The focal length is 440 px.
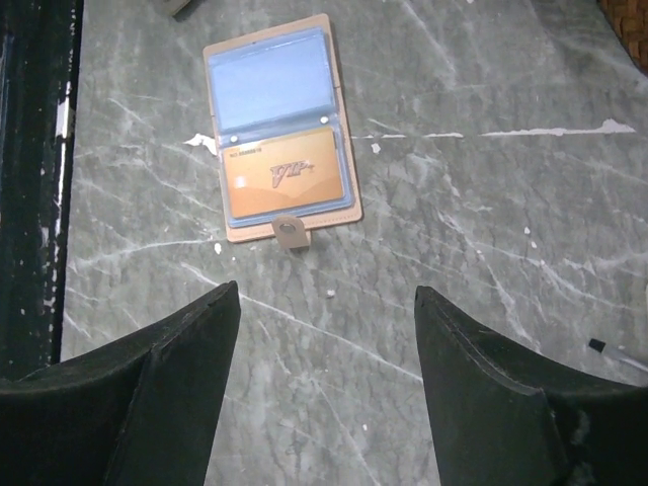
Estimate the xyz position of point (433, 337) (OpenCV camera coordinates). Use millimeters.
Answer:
(29, 25, 117)

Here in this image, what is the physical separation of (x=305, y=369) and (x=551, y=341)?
173 mm

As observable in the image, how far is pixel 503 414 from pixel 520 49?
313 millimetres

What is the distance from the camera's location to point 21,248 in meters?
0.38

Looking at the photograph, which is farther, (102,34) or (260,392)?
(102,34)

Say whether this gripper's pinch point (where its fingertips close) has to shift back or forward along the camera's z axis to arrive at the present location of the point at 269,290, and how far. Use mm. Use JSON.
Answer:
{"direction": "forward", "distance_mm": 184}

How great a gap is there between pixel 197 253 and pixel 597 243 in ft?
0.95

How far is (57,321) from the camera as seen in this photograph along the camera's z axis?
1.208 feet

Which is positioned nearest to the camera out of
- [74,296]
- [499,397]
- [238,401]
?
[499,397]

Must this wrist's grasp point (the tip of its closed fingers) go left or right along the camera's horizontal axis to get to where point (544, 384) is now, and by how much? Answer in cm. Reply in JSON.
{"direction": "right", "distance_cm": 3.4}

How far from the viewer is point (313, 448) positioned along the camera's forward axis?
1.047 feet

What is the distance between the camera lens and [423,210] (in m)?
0.31

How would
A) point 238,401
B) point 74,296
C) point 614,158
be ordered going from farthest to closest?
1. point 74,296
2. point 238,401
3. point 614,158

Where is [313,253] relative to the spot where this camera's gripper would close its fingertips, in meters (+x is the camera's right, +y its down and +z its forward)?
(-0.008, -0.010, 0.179)

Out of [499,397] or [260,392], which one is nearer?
[499,397]

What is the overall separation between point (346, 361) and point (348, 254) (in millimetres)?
78

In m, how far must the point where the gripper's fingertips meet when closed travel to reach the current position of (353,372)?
0.18

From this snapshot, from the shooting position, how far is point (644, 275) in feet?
0.93

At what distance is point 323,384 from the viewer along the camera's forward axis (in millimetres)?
321

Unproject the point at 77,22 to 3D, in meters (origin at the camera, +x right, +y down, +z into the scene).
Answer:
(-0.212, -0.190, 0.382)

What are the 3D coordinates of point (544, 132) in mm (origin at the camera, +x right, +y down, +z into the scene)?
(154, -78, 300)

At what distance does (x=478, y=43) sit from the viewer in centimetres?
31.3

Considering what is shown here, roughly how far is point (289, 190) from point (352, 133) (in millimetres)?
65

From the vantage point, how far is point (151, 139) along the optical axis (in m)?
0.36

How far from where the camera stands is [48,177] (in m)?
0.38

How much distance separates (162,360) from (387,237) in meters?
0.24

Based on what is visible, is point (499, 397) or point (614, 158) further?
point (614, 158)
